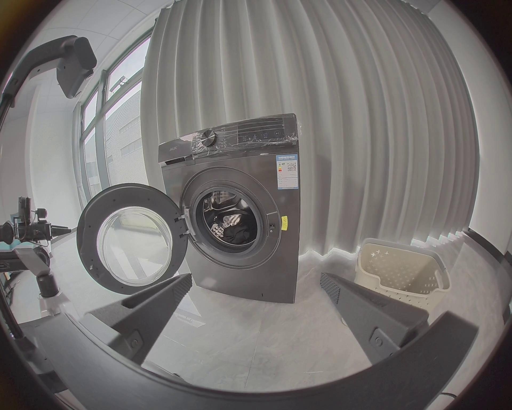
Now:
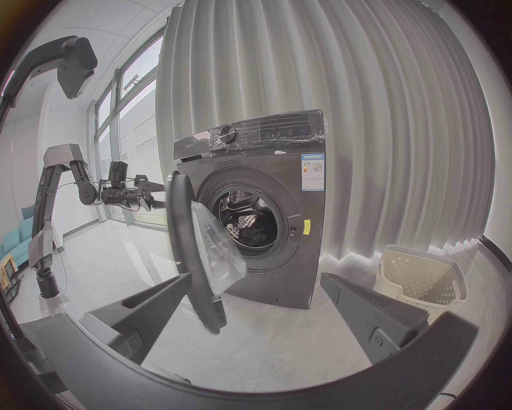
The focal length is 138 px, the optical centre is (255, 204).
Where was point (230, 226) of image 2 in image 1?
[215, 225]
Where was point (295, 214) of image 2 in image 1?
[272, 211]
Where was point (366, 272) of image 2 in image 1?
[349, 266]
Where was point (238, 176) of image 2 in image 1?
[218, 177]
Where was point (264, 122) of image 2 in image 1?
[242, 126]
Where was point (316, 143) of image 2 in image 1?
[289, 145]
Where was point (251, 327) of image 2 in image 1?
[239, 323]
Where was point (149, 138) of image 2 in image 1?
[134, 140]
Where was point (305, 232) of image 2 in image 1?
[283, 228]
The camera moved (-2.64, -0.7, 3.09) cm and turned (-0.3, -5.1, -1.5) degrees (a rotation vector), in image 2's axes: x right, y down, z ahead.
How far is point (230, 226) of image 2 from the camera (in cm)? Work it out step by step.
Same point in image 1: (215, 225)
Lens distortion: small
Corrected for the turn = (215, 225) rotated by (0.3, 5.1, 1.5) degrees = (228, 223)
Disparity in y = 223 − 226 = -3 px, too small to triangulate
Depth by eye ≈ 62.8 cm
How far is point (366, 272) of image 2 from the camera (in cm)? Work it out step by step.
Same point in image 1: (349, 266)
Lens distortion: too large to triangulate
Depth by eye ≈ 69.6 cm
